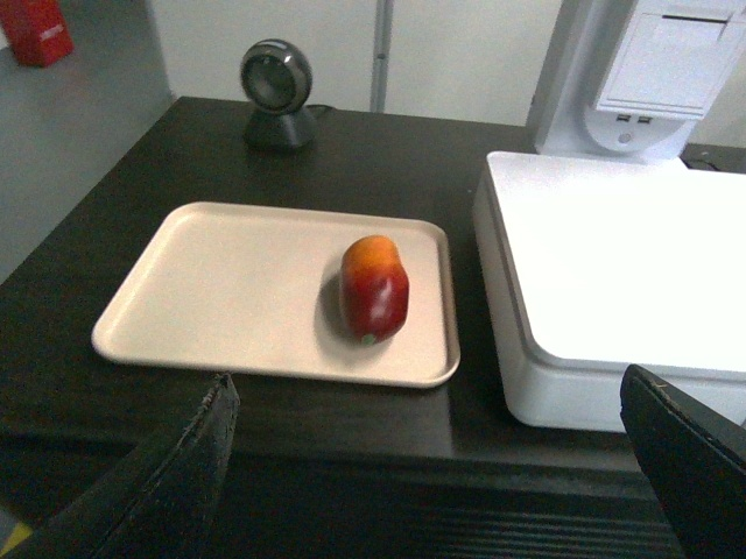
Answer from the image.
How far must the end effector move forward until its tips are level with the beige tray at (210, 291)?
About 0.297 meters.
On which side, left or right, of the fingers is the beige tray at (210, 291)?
Left.
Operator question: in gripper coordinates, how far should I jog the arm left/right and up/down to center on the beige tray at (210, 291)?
Left 0.169 meters / down 0.151 meters.
